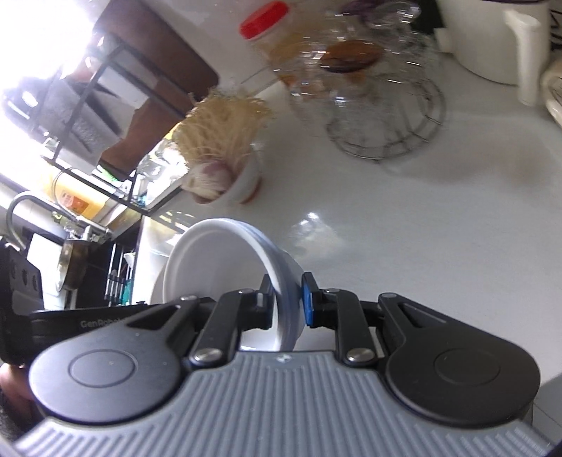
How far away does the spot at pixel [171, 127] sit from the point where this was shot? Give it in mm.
The spot at pixel [171, 127] sits about 466 mm away.
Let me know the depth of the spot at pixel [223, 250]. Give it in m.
0.189 m.
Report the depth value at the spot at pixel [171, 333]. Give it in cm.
About 6.3 cm.
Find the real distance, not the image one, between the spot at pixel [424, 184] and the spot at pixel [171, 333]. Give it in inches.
Best guess: 10.5 in.
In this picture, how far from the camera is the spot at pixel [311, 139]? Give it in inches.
I'd estimate 14.6 in.
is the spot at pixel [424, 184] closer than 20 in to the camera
yes
